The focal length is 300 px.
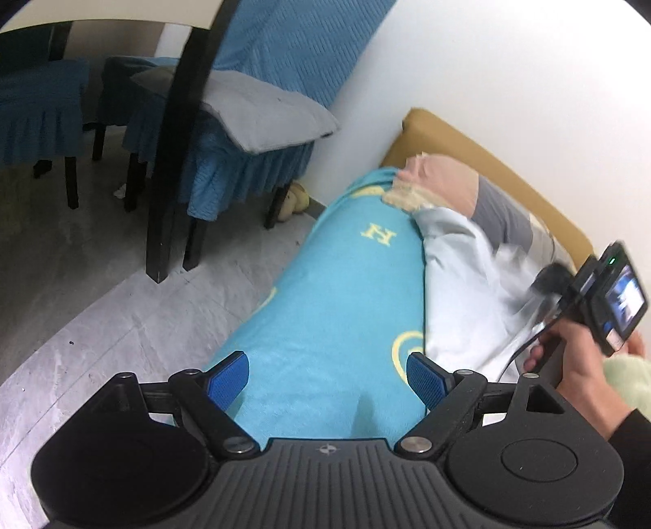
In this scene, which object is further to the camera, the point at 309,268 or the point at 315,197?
the point at 315,197

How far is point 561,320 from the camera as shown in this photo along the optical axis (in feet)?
0.862

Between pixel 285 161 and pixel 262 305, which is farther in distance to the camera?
pixel 285 161

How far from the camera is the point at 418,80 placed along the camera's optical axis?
804mm

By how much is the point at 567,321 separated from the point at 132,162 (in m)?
1.007

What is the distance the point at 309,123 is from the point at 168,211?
381mm

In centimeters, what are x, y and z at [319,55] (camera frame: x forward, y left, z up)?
(67.8, 2.6, 64.3)

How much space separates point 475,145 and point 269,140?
627mm

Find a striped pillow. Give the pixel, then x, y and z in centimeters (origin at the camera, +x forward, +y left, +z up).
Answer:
(488,204), at (53.1, -32.2, 15.8)

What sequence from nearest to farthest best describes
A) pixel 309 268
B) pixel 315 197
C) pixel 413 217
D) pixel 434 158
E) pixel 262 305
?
1. pixel 262 305
2. pixel 309 268
3. pixel 413 217
4. pixel 434 158
5. pixel 315 197

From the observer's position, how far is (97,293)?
0.551m

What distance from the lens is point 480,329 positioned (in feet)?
1.027

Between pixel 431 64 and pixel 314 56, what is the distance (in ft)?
1.289

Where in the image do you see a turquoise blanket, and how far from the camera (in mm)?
[338, 293], 300 mm

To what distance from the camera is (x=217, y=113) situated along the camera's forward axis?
43.4 cm

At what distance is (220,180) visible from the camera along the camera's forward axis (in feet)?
1.908

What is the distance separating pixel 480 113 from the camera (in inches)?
30.99

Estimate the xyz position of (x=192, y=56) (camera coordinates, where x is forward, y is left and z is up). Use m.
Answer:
(0.344, 0.217, 0.361)

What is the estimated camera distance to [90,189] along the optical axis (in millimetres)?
747
